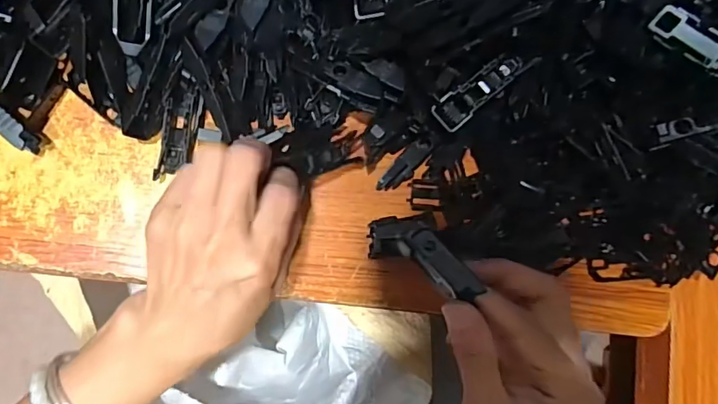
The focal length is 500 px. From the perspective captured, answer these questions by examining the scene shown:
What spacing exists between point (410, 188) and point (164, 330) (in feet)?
0.568

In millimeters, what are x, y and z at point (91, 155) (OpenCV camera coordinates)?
(-168, -29, 297)

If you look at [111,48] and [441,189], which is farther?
[441,189]

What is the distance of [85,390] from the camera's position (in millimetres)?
247

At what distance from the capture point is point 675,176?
1.005ft

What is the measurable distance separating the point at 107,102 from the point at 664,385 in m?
0.404

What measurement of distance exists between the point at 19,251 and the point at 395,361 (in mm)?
275

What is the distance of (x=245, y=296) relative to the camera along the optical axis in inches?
9.19

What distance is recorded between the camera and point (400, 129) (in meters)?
0.304

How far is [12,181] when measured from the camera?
0.286 metres

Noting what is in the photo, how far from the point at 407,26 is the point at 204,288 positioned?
17.5 centimetres

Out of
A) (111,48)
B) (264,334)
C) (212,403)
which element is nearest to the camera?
(111,48)

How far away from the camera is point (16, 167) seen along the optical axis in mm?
287

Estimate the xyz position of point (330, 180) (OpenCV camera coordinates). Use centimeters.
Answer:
(-1.9, -1.4, 32.3)

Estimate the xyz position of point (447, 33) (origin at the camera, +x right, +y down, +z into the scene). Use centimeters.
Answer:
(4.7, -9.1, 27.8)

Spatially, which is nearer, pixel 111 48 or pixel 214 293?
pixel 214 293

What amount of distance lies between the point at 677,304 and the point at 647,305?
23mm

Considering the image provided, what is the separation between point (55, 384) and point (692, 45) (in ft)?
1.260

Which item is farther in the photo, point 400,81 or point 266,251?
point 400,81

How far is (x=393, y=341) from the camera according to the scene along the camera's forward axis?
394 millimetres

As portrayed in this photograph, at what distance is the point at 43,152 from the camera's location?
0.956 ft

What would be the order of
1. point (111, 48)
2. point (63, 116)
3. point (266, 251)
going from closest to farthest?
1. point (266, 251)
2. point (111, 48)
3. point (63, 116)

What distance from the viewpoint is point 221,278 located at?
0.228 m
